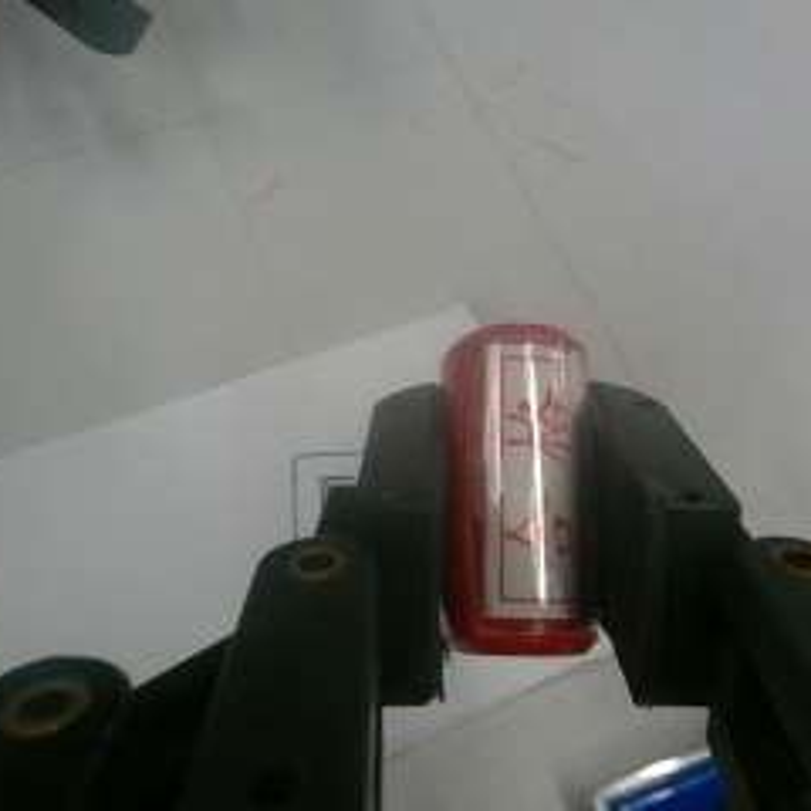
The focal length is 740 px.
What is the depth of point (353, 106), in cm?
26.3
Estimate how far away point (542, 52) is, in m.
0.280
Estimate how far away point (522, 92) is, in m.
0.270
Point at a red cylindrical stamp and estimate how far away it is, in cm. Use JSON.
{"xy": [511, 373], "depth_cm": 9.5}
